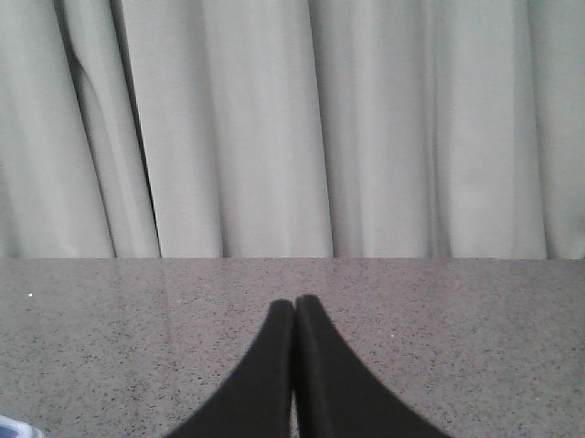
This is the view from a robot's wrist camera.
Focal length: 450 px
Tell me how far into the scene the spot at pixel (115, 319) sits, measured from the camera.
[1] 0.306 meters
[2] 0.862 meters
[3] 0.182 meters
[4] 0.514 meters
4
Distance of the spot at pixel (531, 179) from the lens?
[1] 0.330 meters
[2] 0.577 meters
2
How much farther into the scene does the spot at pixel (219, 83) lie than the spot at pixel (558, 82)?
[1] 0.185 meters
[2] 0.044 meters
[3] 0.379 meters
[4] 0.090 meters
4
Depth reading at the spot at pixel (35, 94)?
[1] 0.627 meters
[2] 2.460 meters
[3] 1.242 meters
1
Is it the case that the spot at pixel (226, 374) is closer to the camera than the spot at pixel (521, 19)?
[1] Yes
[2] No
1
